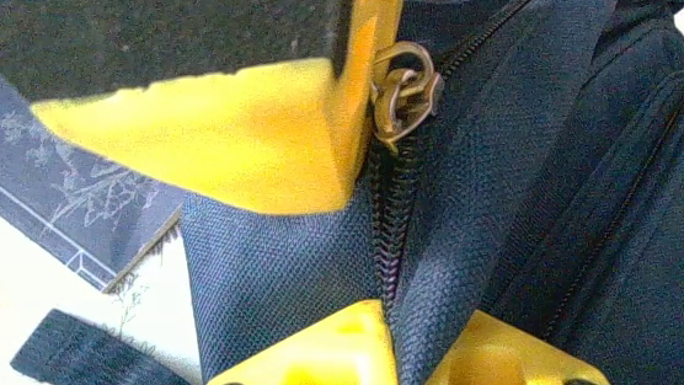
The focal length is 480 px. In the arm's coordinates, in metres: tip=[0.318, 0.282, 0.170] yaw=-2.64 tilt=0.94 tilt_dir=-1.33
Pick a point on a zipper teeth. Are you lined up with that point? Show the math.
Zipper teeth: at (389, 217)
Going straight down, the gripper lands at: (403, 326)
Offset right in the image: about -0.009 m
Offset up in the image: about 0.016 m
Image right, in the arm's axes = (cos(yaw), sin(yaw)) = (cos(-2.64), sin(-2.64)) = (-0.877, -0.481)
Image up, in the arm's axes = (-sin(yaw), cos(yaw)) = (0.481, -0.877)
Move = offset right * image right + offset up * image up = -0.009 * (-0.877, -0.481) + 0.016 * (0.481, -0.877) = (0.016, -0.010) m
Target = tip + move = (0.318, 0.282) + (0.016, -0.010) = (0.334, 0.272) m
Distance to move = sqrt(0.016^2 + (-0.010)^2) = 0.019 m
Lined up (within 0.02 m)? 0.019 < 0.02, so yes
